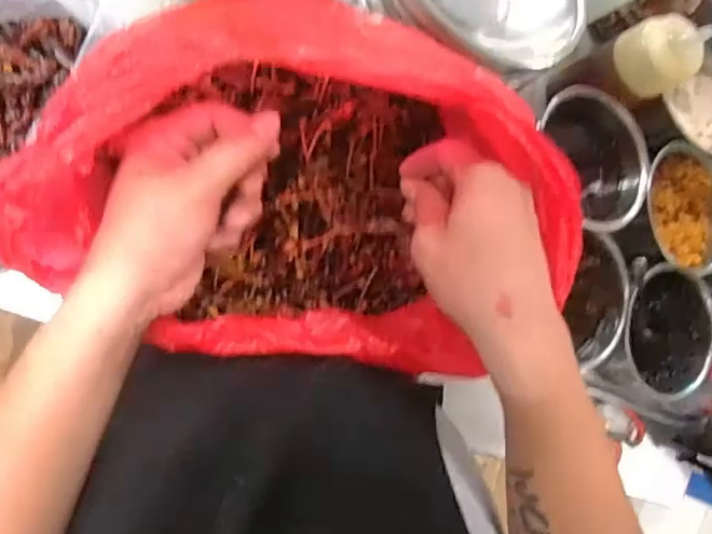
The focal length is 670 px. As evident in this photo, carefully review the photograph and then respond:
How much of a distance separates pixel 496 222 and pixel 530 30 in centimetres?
24.4

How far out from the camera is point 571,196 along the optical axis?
0.386 metres

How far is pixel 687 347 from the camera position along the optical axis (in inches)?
22.28

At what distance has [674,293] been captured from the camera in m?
0.557

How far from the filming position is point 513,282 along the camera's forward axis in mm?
358

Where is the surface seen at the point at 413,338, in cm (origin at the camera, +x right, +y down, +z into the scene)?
(3.8, 4.6, 43.3)

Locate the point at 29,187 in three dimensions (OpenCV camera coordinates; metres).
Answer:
(-0.158, -0.042, 0.298)

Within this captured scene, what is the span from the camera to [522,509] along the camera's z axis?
36.8 centimetres

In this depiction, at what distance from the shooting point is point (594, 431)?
1.178ft

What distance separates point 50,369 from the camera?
1.020 feet

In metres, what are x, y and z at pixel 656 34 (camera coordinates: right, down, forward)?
(0.241, -0.181, 0.458)

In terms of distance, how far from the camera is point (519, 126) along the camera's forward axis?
0.358 m

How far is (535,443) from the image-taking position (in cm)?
35.7
